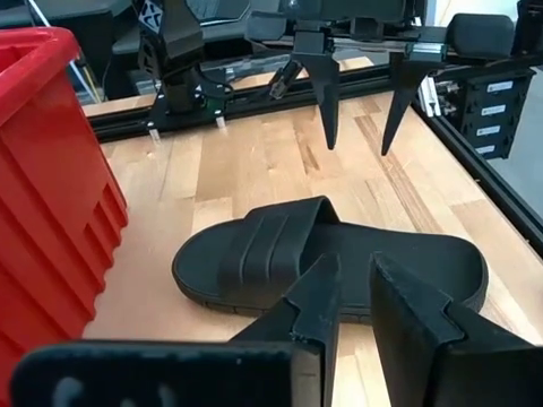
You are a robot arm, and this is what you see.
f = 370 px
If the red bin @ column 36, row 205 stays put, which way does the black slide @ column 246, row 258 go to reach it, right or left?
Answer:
Left
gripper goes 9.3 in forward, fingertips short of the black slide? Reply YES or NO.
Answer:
NO
